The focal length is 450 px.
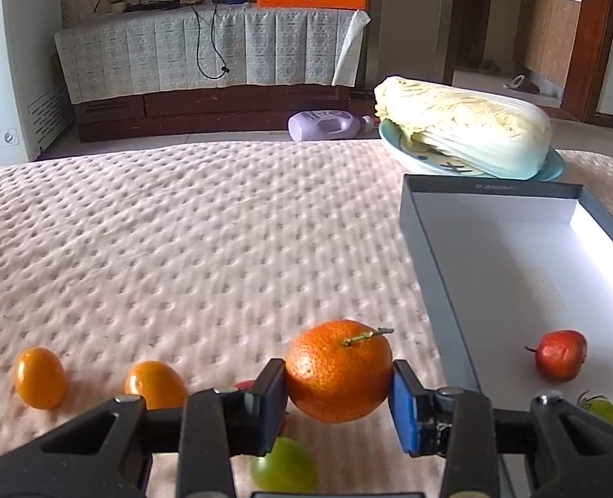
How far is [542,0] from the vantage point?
259.8cm

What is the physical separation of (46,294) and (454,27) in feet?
7.157

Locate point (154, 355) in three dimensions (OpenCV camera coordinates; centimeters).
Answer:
(-9.1, 6.2, 24.9)

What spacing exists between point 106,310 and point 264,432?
216 millimetres

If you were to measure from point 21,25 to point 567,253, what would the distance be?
73.35 inches

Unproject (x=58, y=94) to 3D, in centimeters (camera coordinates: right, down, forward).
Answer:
(-112.8, -70.1, 171.2)

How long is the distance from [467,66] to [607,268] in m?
3.258

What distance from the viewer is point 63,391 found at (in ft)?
0.691

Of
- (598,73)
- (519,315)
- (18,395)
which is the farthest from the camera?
(598,73)

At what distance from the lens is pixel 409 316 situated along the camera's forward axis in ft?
0.915

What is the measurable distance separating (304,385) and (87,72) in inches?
72.71

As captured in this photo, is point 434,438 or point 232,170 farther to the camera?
point 232,170

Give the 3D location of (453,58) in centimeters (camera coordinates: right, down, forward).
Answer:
(72.2, -96.7, 202.1)

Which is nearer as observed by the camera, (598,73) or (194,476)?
(194,476)

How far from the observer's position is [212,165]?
1.467 ft

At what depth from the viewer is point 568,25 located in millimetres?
2357

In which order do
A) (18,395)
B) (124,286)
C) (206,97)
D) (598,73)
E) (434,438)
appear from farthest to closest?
(598,73) > (206,97) > (124,286) > (18,395) > (434,438)

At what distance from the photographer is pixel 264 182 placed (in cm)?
42.4

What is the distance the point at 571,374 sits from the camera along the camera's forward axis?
20.9 cm

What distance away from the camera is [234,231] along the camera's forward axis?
0.354 meters

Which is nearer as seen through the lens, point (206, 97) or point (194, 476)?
point (194, 476)

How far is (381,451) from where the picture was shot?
200 millimetres

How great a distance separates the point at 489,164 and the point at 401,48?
1.804 metres
